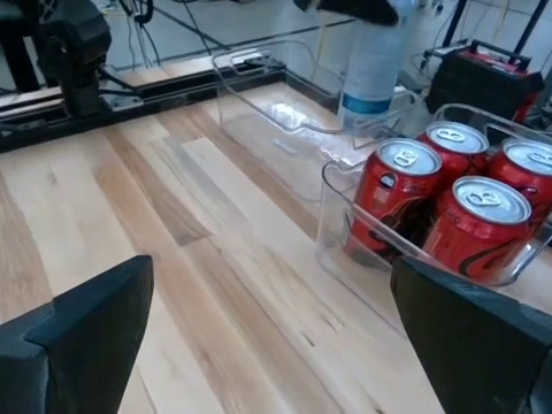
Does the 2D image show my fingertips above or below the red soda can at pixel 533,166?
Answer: Below
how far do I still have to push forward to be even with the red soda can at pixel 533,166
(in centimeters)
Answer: 21.3 cm
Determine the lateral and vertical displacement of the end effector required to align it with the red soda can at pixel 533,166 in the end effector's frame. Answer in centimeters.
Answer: Right 23.9 cm / down 2.1 cm
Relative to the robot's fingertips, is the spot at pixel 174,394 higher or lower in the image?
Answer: Lower
